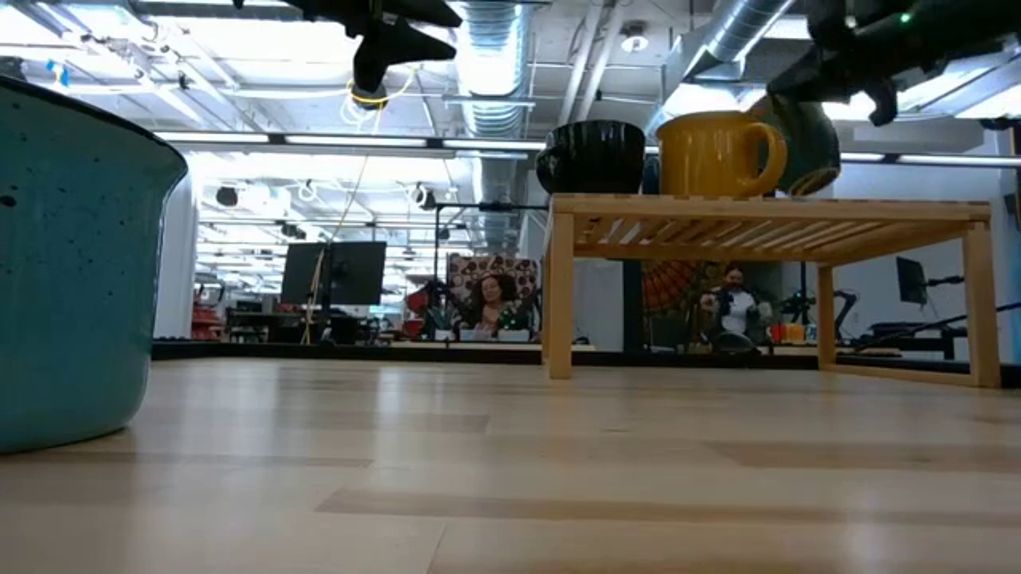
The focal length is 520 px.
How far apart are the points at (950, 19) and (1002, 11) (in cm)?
3.3
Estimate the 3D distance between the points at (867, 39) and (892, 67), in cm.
3.7
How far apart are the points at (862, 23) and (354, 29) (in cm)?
49.4
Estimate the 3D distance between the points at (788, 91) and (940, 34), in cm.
14.2
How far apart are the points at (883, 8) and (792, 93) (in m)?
0.11
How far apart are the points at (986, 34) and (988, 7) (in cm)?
2.4
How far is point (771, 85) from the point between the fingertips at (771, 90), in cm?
1.1
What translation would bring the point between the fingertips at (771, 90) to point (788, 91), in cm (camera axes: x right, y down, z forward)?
1.4, 0.6, -1.2
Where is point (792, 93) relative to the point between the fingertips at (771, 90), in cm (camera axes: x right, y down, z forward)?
1.6, 0.9, -1.5
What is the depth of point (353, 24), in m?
0.50
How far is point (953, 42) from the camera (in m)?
0.46
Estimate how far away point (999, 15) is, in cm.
42.9
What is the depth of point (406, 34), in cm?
53.4
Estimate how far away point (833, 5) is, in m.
0.47
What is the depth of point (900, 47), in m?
0.48
